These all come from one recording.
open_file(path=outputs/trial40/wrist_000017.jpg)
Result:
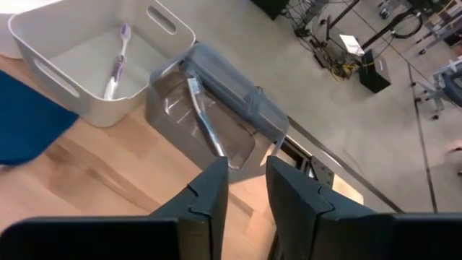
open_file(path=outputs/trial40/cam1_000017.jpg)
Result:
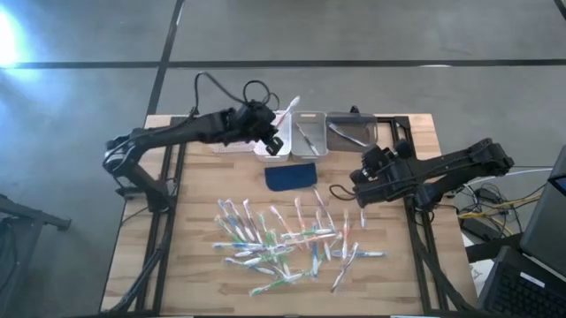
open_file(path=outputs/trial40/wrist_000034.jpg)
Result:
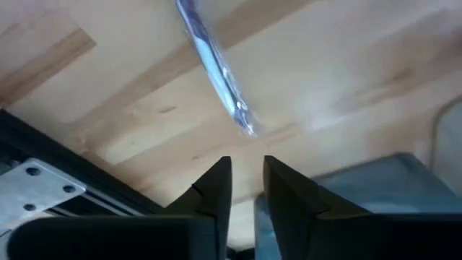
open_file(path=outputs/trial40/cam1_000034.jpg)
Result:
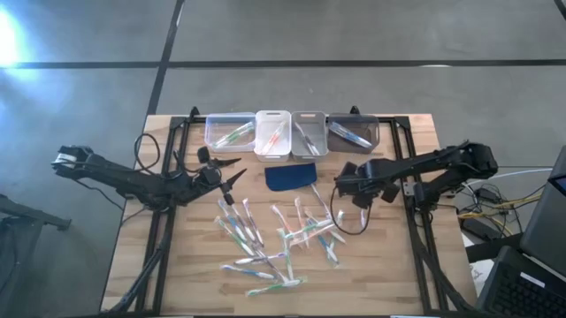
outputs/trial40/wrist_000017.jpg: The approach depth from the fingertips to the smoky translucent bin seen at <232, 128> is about 29.5 centimeters.
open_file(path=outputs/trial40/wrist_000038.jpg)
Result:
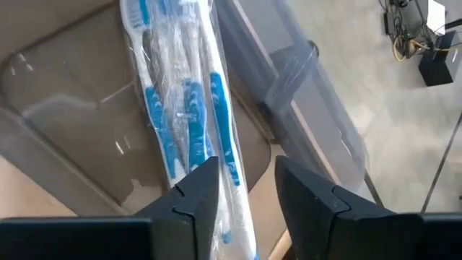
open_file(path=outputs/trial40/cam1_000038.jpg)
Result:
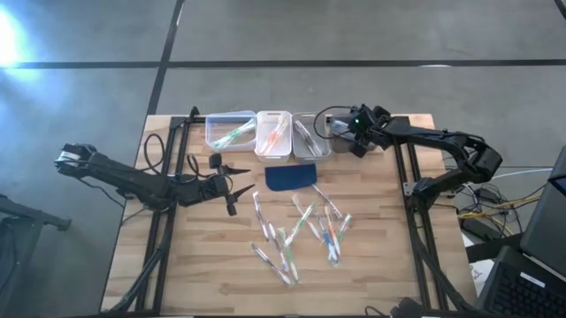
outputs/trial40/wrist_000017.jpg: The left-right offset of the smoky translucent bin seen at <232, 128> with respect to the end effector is 0.6 centimeters to the left.
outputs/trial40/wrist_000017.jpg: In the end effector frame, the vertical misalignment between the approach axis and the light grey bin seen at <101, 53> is 3.7 centimeters up.
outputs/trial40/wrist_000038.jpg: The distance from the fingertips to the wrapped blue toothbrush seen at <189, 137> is 4.3 centimeters.
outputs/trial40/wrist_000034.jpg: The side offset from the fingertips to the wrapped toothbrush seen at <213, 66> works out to 2.1 centimeters to the left.
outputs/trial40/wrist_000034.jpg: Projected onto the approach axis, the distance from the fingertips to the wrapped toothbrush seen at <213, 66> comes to 5.7 centimeters.
